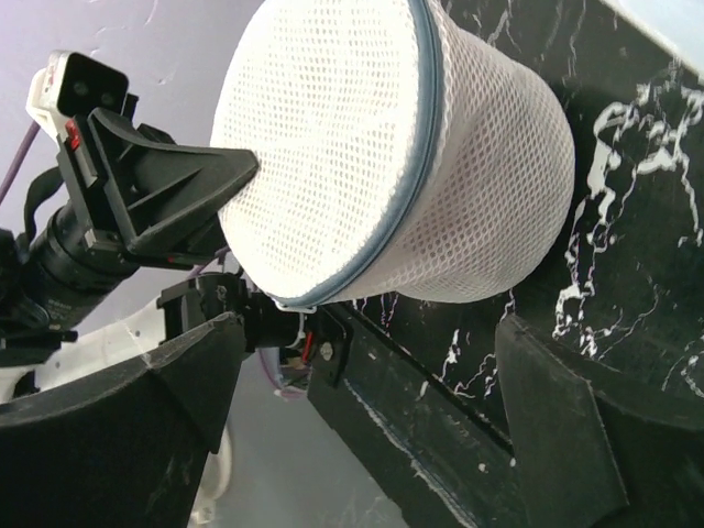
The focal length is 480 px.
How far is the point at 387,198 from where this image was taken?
0.18 meters

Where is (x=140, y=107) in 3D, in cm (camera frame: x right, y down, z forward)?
(-28.5, -21.3, 67.0)

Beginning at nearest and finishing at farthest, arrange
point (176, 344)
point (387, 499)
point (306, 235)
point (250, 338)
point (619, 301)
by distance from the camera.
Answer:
point (176, 344) < point (306, 235) < point (619, 301) < point (387, 499) < point (250, 338)

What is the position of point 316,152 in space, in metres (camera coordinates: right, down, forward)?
(-0.015, -0.050, 0.216)

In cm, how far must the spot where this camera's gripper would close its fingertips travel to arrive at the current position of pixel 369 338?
30.8

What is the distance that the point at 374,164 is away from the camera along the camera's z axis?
7.33 inches

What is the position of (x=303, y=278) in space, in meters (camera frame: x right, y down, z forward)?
(-0.021, 0.007, 0.217)

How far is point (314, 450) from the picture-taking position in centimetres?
53.1

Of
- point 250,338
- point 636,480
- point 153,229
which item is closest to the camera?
point 636,480

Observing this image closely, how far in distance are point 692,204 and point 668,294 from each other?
4.5 centimetres

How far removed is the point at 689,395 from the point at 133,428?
0.24 m

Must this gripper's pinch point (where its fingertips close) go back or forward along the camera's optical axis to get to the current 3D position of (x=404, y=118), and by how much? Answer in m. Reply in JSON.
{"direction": "forward", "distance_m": 0.026}

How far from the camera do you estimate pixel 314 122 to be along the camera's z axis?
21.8 cm

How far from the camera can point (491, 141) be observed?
0.20m

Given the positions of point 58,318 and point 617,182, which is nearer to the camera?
point 617,182

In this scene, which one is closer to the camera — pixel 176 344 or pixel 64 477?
pixel 64 477

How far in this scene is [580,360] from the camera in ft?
0.32

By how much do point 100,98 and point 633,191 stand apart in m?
0.34

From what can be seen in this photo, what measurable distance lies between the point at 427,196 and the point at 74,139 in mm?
226

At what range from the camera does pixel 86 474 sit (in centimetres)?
7.2

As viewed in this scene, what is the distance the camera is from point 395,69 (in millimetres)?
180

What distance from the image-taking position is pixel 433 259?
0.22 metres

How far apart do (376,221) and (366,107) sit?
47 millimetres

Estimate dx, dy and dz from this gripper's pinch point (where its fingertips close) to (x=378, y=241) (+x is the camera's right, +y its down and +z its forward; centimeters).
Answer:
(0.6, -2.8, 3.7)

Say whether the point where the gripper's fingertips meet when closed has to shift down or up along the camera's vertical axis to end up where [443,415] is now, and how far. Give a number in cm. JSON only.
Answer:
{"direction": "down", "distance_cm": 9.7}

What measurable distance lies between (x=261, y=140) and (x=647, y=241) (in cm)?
20.7

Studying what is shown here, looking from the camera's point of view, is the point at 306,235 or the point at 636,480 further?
the point at 306,235
